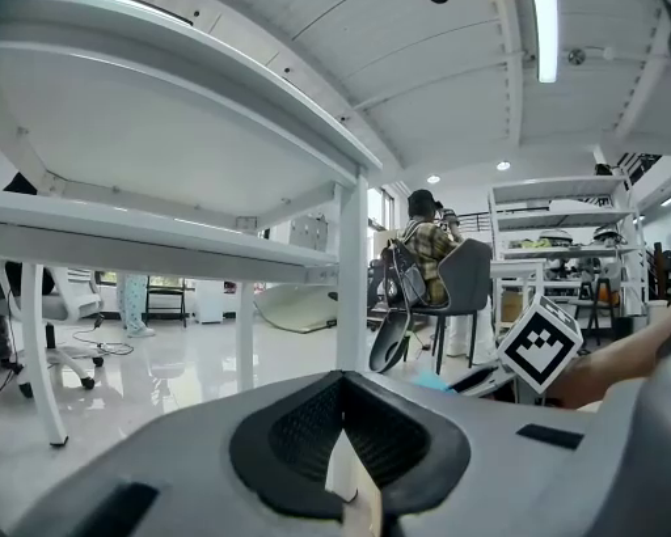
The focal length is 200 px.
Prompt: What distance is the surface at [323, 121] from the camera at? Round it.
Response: Depth: 10 inches.

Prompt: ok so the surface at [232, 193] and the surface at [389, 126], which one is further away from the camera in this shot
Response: The surface at [389, 126] is farther.

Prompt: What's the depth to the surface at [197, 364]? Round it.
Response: The surface at [197, 364] sits about 43 inches away.

